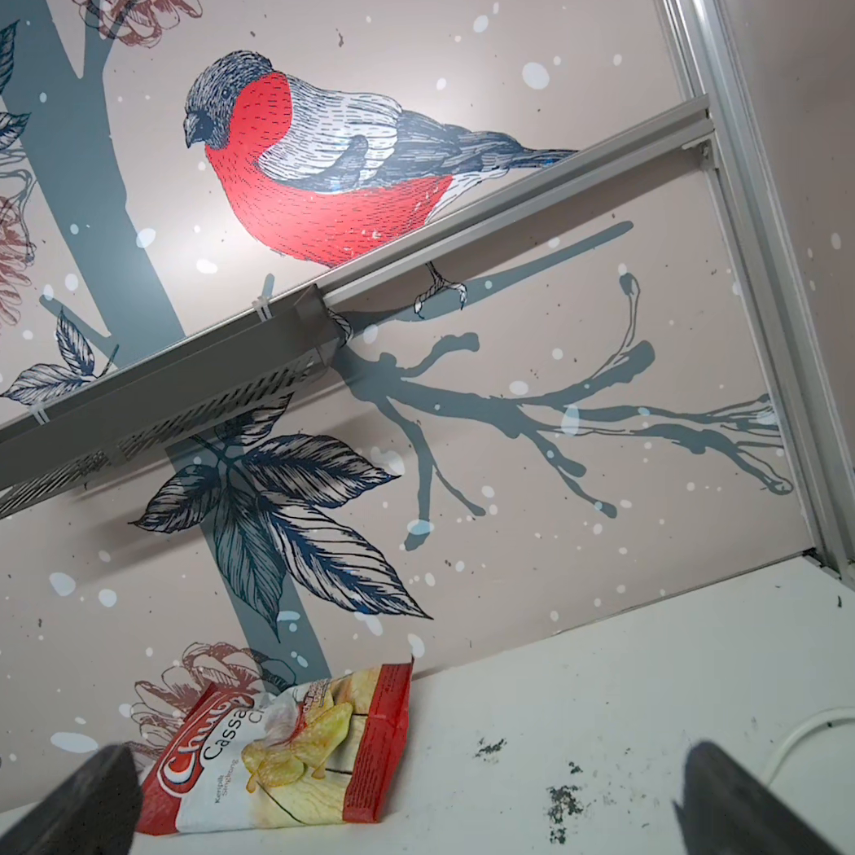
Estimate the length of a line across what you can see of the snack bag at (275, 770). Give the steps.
True size ≈ 13.4 cm
Edge pixels: (271, 694), (279, 826)
Size in pixels = sqrt((279 - 271)^2 + (826 - 694)^2) = 132 px
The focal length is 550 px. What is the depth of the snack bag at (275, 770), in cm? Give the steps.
Depth = focal length * true size / size in pixels = 550 * 13.4 / 132 = 55.8 cm
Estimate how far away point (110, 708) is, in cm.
71.4
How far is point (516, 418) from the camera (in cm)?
60.3
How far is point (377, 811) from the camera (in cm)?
43.8
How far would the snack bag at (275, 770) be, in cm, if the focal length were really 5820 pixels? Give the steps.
Depth = focal length * true size / size in pixels = 5820 * 13.4 / 132 = 590.8 cm
